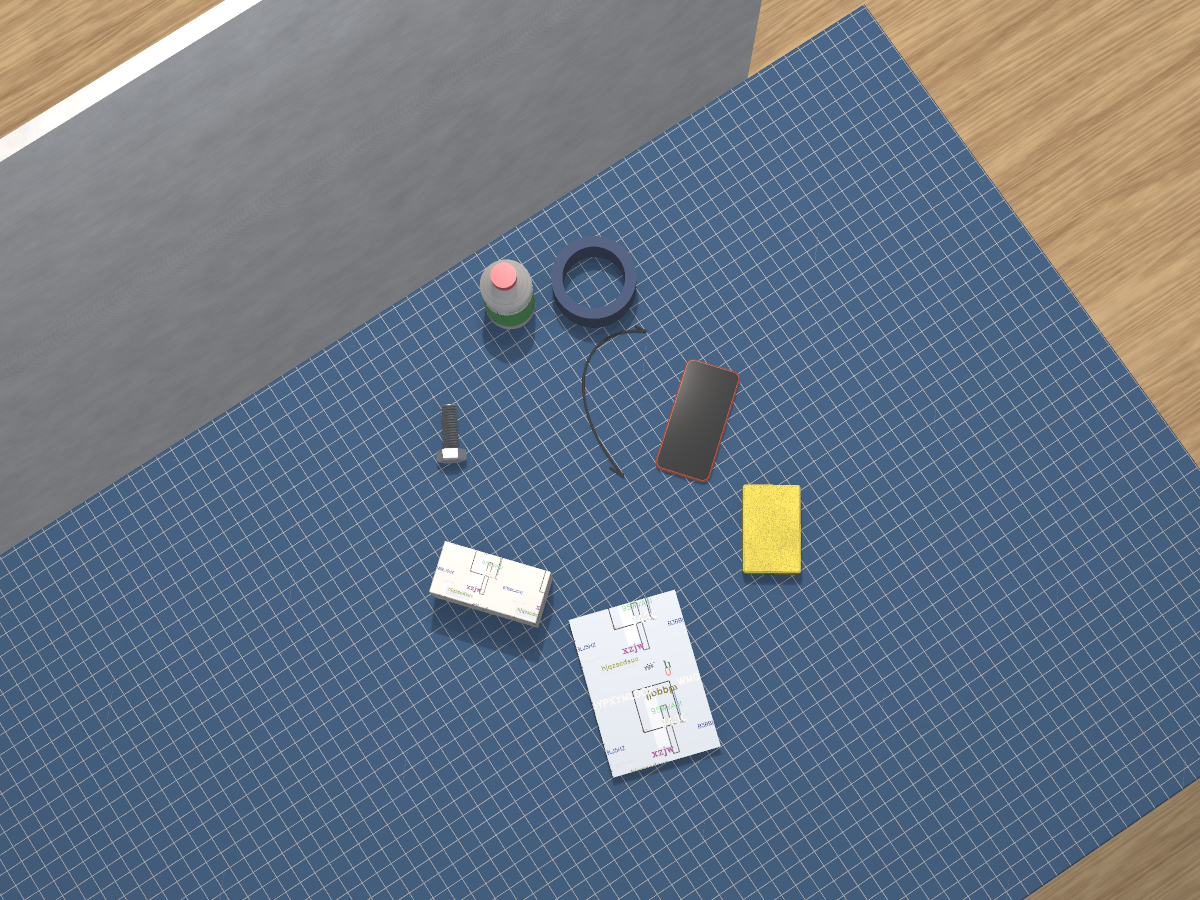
How far into the scene is the box located at (491,584), counting from the camera? Tell me briefly. The distance from the camera to the box located at (491,584) is 223 centimeters.
Would the point at (773,522) be farther from the viewpoint than the point at (508,221)? Answer yes or no. No.
Give me the range from the camera to the book located at (644,683). Tell me briefly. Measured from the camera, the book located at (644,683) is 226 centimeters away.
